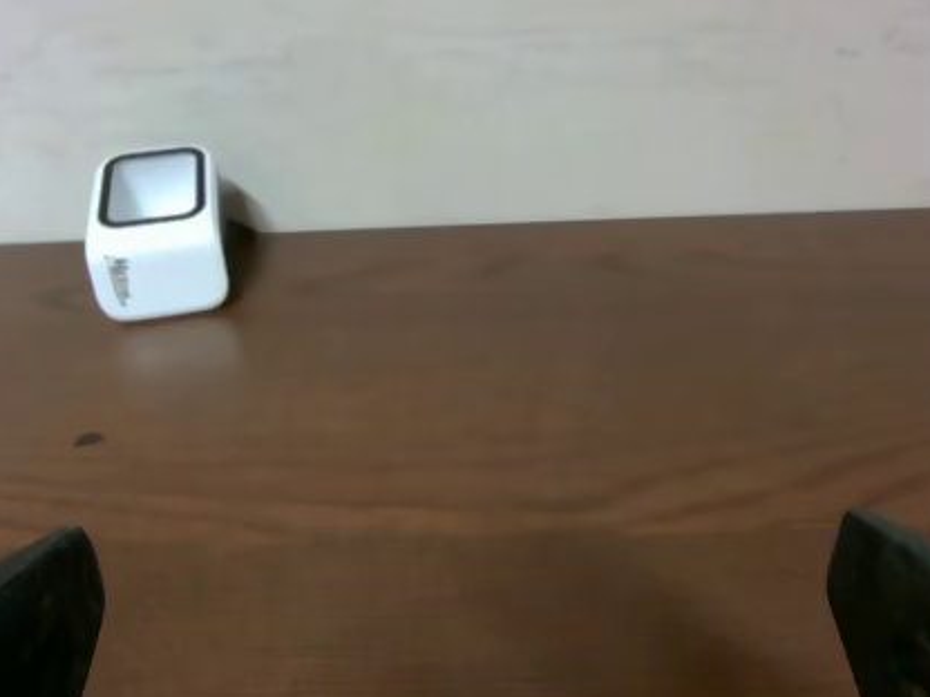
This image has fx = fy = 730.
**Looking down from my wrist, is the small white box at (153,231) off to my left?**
yes

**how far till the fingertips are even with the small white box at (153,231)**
378 mm

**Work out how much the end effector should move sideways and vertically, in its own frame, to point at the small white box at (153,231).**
197 mm left; 71 mm down

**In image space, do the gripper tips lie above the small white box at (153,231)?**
no

